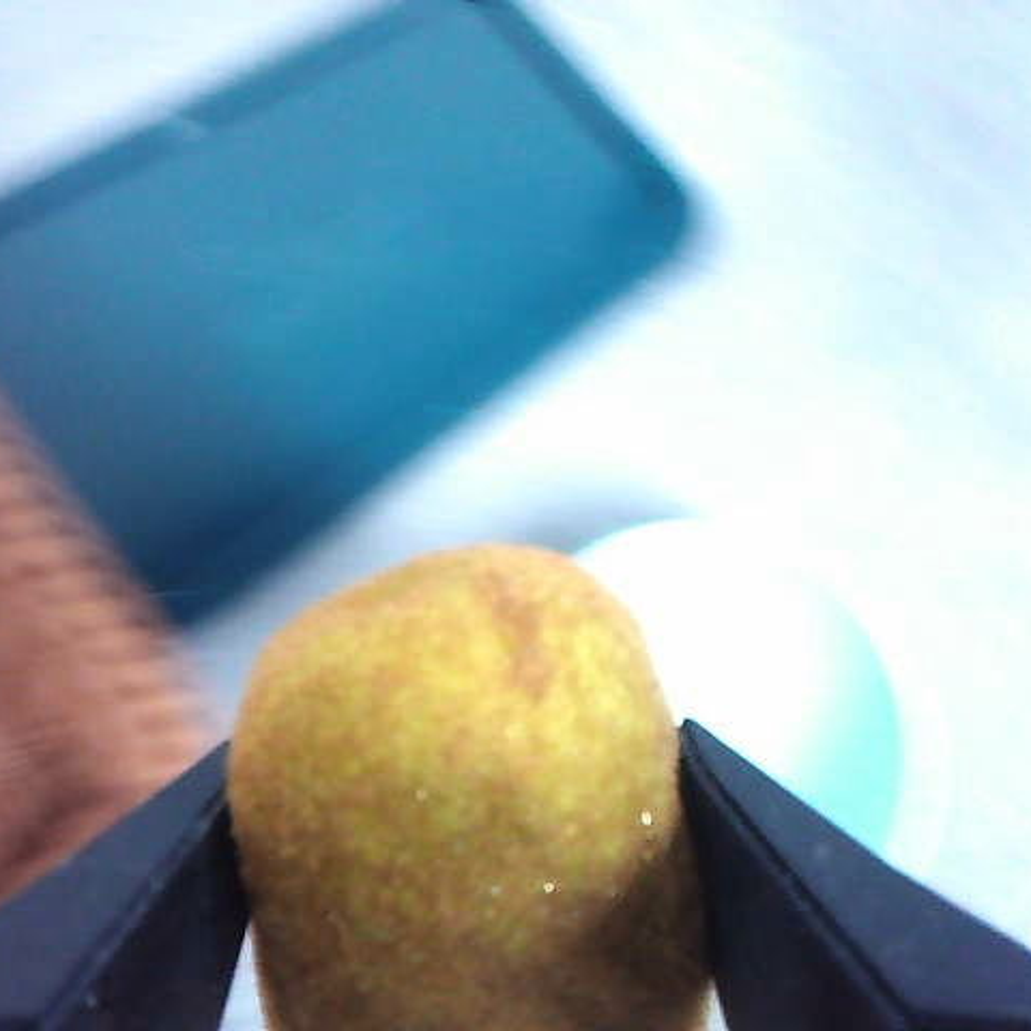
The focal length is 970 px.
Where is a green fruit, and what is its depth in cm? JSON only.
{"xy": [465, 849], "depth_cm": 8.8}
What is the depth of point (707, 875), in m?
0.10
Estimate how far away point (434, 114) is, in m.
0.38
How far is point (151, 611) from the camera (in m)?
0.30
